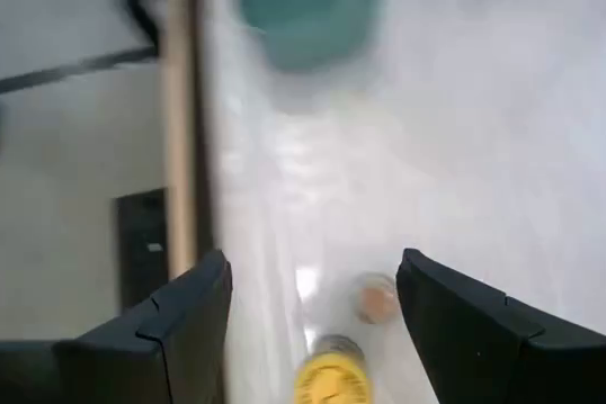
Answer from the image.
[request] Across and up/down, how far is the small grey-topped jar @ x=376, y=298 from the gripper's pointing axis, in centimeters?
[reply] Move the gripper 6.3 centimeters to the right and 10.4 centimeters down.
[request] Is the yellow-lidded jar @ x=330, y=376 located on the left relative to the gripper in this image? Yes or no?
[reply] no
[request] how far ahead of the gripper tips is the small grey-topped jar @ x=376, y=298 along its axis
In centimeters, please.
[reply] 13.8 centimeters in the pointing direction.
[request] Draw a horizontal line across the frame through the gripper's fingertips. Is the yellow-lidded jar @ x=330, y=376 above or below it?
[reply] The yellow-lidded jar @ x=330, y=376 appears below the gripper's fingertips in the frame.
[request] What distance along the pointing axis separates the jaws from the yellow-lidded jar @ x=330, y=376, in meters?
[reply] That'd be 0.076 meters.
